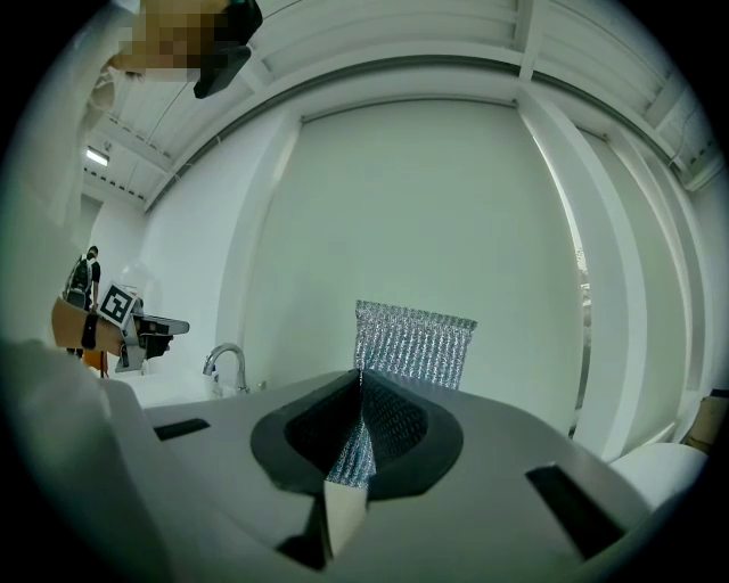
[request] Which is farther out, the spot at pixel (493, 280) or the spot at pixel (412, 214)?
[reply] Of the spot at pixel (493, 280) and the spot at pixel (412, 214), the one with the larger depth is the spot at pixel (412, 214).
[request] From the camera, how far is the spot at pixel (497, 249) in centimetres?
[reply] The spot at pixel (497, 249) is at a depth of 53.1 centimeters.
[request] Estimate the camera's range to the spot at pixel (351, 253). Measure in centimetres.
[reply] The spot at pixel (351, 253) lies at roughly 65.1 centimeters from the camera.
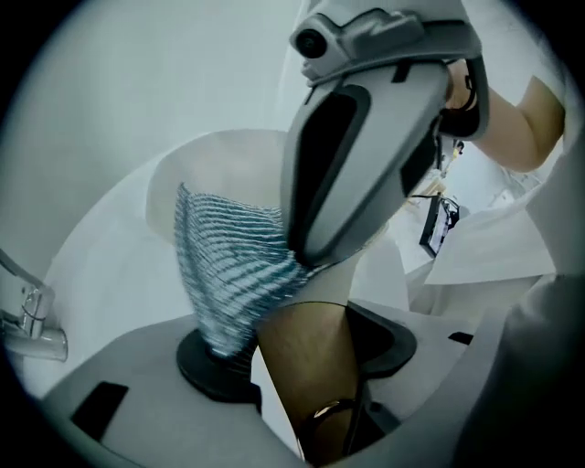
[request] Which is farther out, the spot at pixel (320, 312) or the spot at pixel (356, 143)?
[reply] Of the spot at pixel (320, 312) and the spot at pixel (356, 143), the one with the larger depth is the spot at pixel (320, 312).
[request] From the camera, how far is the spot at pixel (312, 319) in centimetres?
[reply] The spot at pixel (312, 319) is at a depth of 6.7 centimeters.
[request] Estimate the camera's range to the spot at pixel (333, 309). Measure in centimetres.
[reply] The spot at pixel (333, 309) lies at roughly 7.1 centimeters from the camera.
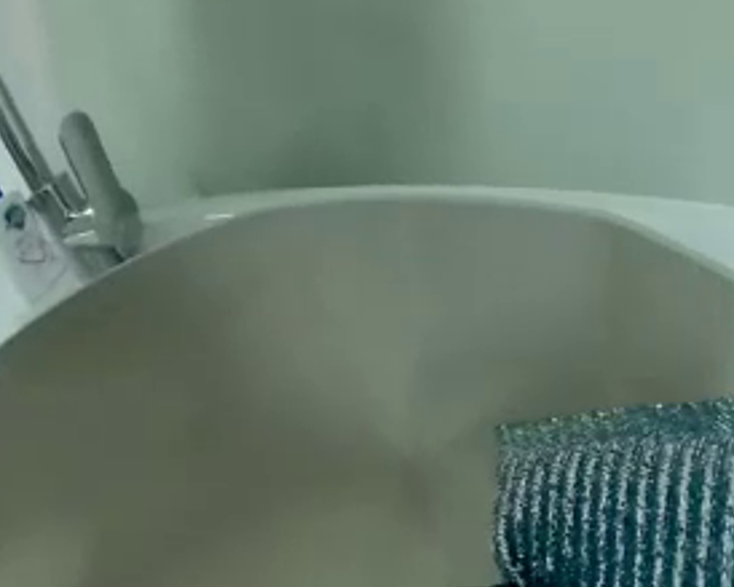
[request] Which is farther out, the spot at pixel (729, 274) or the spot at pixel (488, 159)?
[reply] Of the spot at pixel (729, 274) and the spot at pixel (488, 159), the one with the larger depth is the spot at pixel (488, 159).
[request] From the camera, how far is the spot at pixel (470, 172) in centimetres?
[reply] The spot at pixel (470, 172) is at a depth of 35.7 centimeters.
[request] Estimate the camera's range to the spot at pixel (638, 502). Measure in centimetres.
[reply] The spot at pixel (638, 502) lies at roughly 8.2 centimeters from the camera.
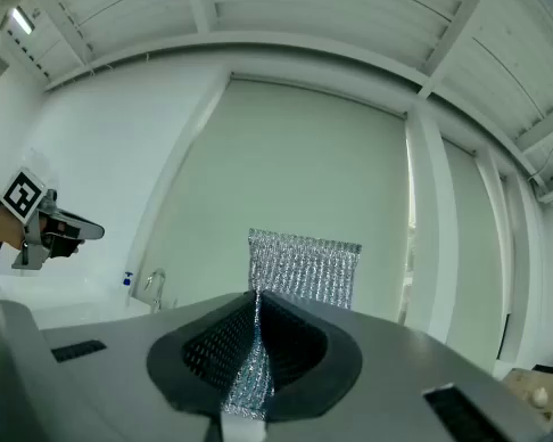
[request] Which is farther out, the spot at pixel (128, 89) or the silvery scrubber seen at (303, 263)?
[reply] Of the spot at pixel (128, 89) and the silvery scrubber seen at (303, 263), the one with the larger depth is the spot at pixel (128, 89).
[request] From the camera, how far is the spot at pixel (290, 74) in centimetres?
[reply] The spot at pixel (290, 74) is at a depth of 111.2 centimeters.
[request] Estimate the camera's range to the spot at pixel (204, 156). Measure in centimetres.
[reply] The spot at pixel (204, 156) lies at roughly 97.1 centimeters from the camera.
